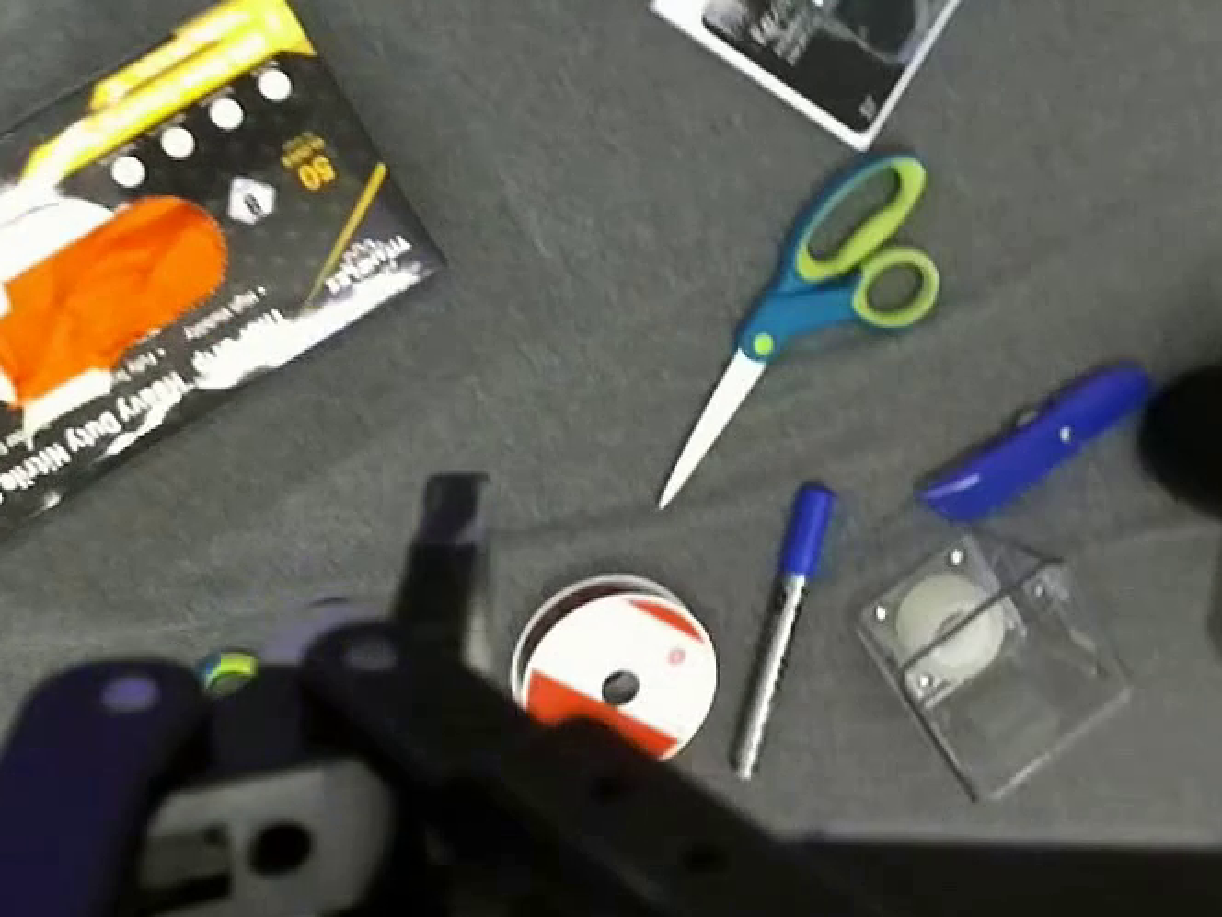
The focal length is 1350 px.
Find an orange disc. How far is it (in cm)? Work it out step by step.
Position in the image: (621, 667)
Opposite edges: (527, 627), (714, 690)
Apparent size = √((714 - 527)² + (690 - 627)²) = 197 px
Real size ≈ 10.0 cm
Distance = focal length × real size / apparent size = 1350 × 10.0 / 197 = 68.5 cm
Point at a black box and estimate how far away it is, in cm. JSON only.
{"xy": [72, 278], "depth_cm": 51.2}
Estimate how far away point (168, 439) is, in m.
0.600
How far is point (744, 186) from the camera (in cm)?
64.1
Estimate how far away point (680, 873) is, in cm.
8.3
